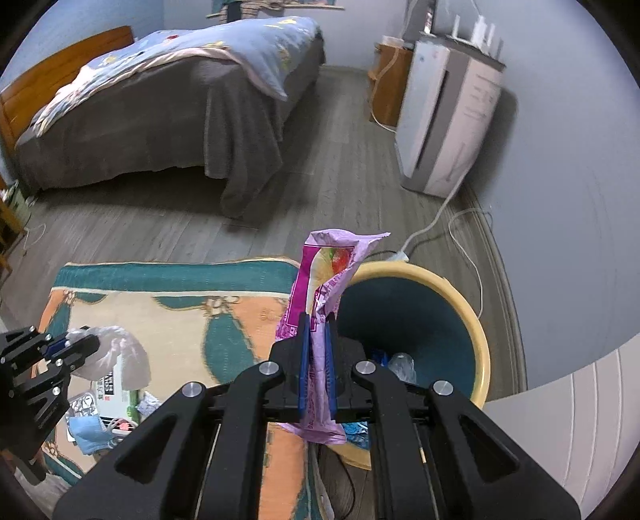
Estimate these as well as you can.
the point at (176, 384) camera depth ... 23.7 cm
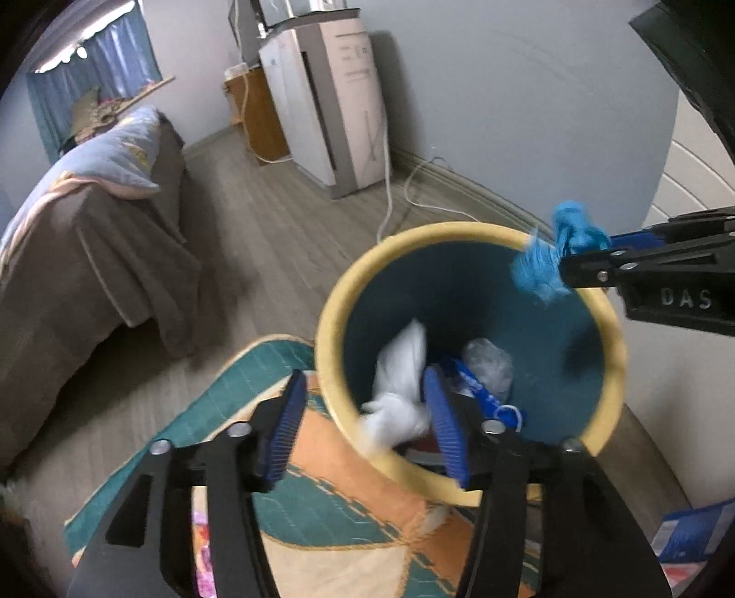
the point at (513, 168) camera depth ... 52.8 cm
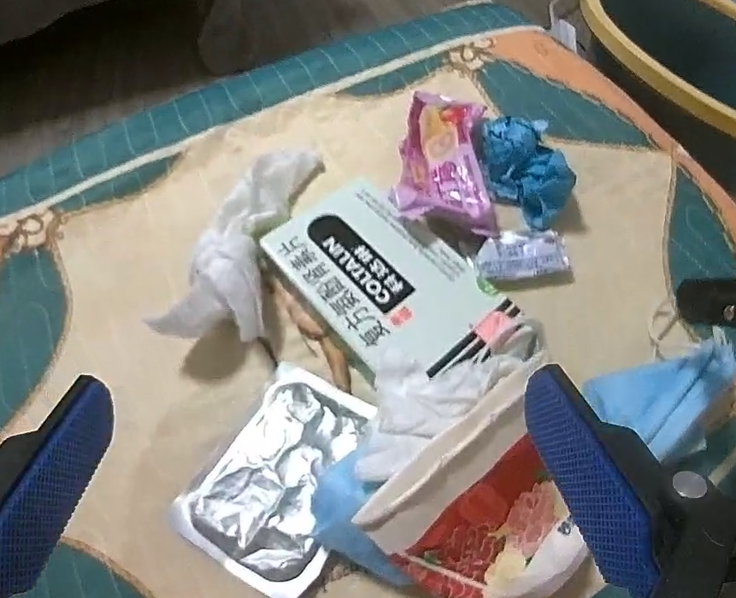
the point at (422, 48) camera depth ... 34.7 cm
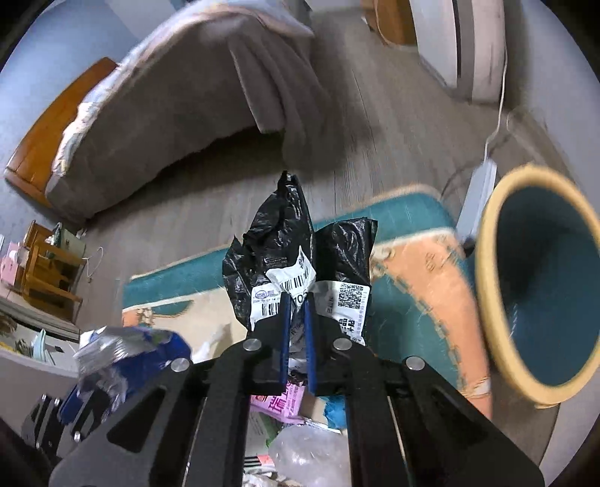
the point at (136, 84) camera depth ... 41.6 cm
